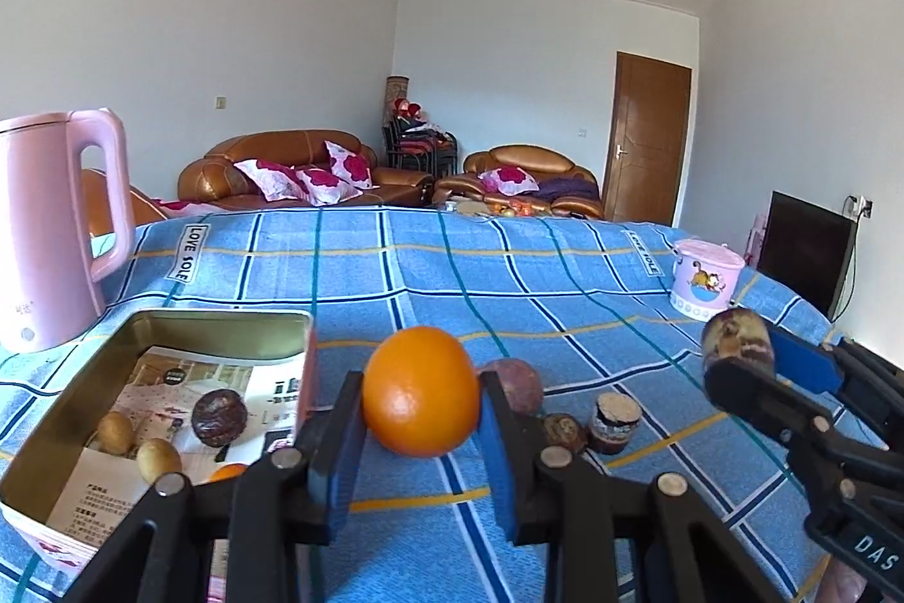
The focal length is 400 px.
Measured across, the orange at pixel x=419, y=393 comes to thirty-two millimetres.
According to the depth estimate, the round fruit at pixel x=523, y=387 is two hundred seventeen millimetres from the camera.
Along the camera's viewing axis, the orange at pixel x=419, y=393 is one hundred millimetres out.
